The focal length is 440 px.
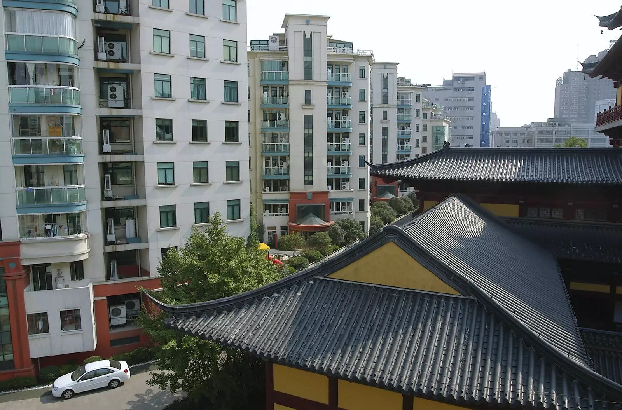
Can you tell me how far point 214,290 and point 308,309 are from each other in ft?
28.3

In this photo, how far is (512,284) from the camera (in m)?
11.9

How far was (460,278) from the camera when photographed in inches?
393

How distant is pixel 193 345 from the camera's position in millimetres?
16422

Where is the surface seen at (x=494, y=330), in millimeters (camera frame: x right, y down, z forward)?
(3831, 2632, 9125)

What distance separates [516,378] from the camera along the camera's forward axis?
805 cm

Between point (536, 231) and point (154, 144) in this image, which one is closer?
point (536, 231)

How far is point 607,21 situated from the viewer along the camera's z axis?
23953 mm

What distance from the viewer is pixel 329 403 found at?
10.3m

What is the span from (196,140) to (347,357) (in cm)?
2334

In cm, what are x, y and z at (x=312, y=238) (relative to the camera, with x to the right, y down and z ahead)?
(14, 345, 4456)

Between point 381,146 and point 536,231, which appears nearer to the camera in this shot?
point 536,231

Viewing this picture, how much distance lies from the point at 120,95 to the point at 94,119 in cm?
273

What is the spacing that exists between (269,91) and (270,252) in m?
18.3

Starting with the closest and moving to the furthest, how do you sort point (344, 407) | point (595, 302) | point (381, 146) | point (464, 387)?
point (464, 387) → point (344, 407) → point (595, 302) → point (381, 146)

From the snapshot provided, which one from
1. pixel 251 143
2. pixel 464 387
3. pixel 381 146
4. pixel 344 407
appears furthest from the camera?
pixel 381 146

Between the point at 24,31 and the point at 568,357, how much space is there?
27.6 metres

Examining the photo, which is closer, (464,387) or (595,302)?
(464,387)

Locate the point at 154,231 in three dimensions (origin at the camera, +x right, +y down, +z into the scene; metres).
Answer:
(-9.95, 1.69, 27.84)

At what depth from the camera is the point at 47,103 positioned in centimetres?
2369

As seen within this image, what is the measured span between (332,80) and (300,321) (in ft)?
147

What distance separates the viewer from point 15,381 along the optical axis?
77.5 feet

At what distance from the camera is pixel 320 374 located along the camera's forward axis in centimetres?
971
